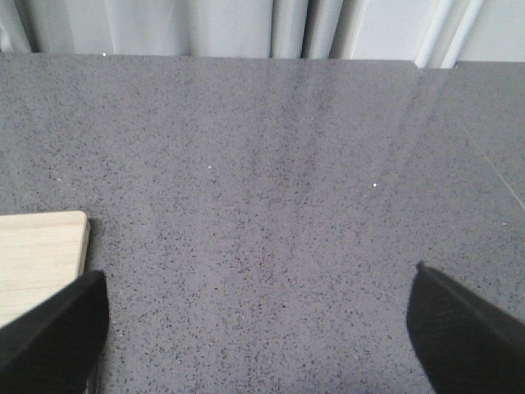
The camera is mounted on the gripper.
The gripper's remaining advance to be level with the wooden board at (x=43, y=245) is 206 mm.
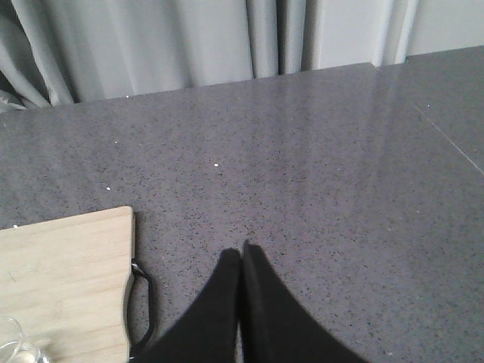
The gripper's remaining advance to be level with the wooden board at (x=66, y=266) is 249 mm.
